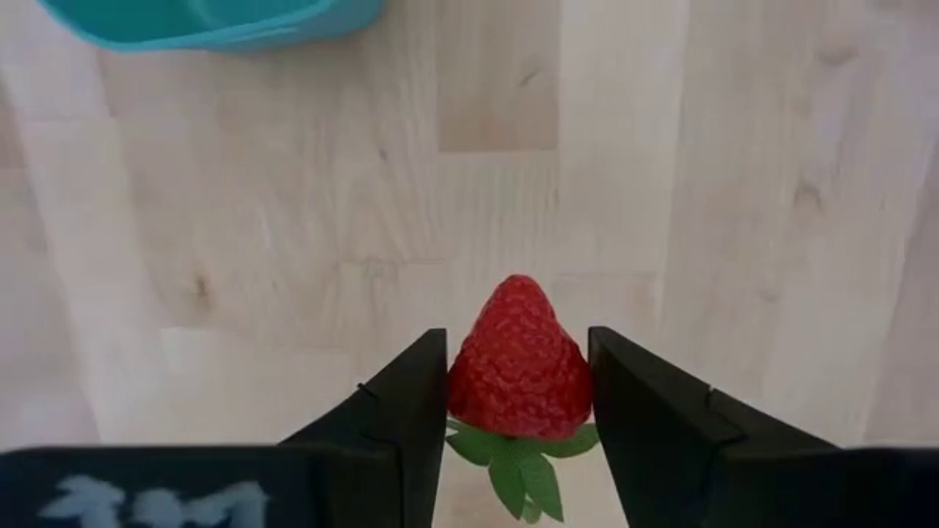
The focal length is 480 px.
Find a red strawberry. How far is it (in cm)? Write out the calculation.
Location: (520, 389)
Opposite edges: (468, 335), (592, 397)
Apparent span = sqrt((592 - 468)^2 + (397 - 335)^2) = 139 px
Actual span: about 2.8 cm
Depth = focal length * actual span / apparent span = 480 * 2.8 / 139 = 9.7 cm
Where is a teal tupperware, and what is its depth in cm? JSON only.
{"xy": [122, 24], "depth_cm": 14.8}
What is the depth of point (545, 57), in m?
0.182
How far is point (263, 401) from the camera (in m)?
0.234
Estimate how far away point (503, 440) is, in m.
0.094
